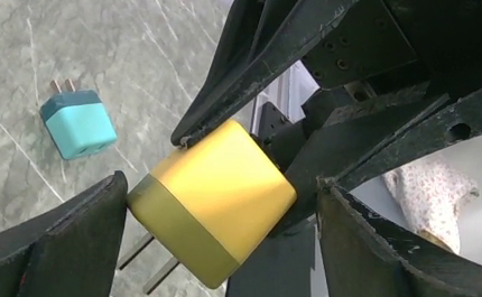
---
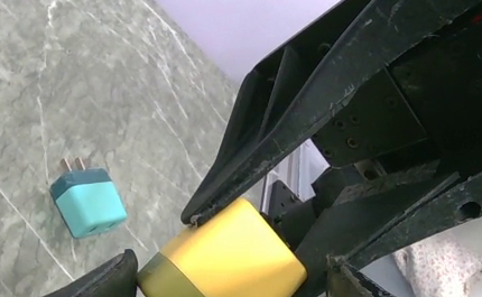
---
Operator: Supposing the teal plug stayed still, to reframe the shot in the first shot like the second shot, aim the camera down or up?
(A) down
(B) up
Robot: (B)
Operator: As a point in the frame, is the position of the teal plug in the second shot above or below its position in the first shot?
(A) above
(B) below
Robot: (B)
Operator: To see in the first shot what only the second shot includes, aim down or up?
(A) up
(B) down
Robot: (A)
